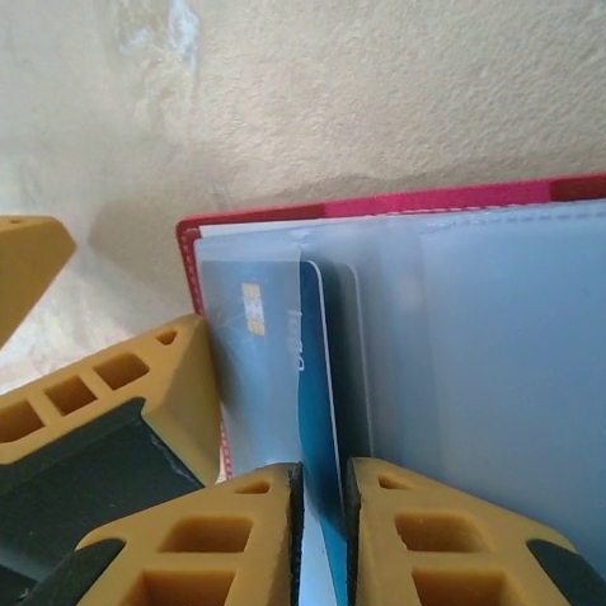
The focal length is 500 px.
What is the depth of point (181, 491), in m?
0.113
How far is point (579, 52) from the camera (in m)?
0.062
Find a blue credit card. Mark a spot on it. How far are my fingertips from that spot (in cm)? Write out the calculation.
Where the fingertips would meet: pixel (325, 482), depth ≈ 9.4 cm
Blue credit card: pixel (315, 344), depth ≈ 9.6 cm
Forward = object depth - fingertip depth = 9.6 - 9.4 = 0.2 cm
Right of the fingertips ≈ -0.2 cm
Down from the fingertips ≈ -2.6 cm
Distance = sqrt(forward^2 + right^2 + down^2) = sqrt(0.2^2 + (-0.2)^2 + (-2.6)^2) = 2.6 cm
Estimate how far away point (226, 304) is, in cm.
12.1
